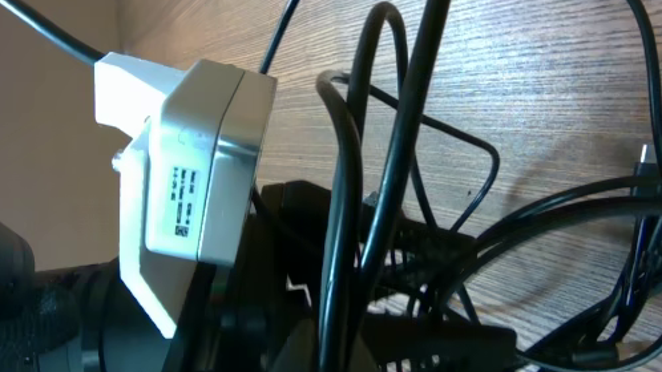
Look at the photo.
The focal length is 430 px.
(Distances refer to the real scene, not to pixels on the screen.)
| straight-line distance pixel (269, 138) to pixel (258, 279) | 29.3cm |
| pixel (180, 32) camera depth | 56.3cm |
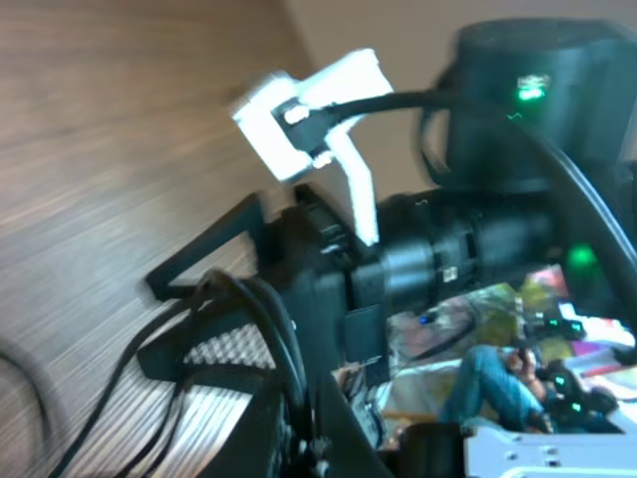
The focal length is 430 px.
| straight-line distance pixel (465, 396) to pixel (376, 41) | 143.8cm |
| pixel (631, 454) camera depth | 33.0cm |
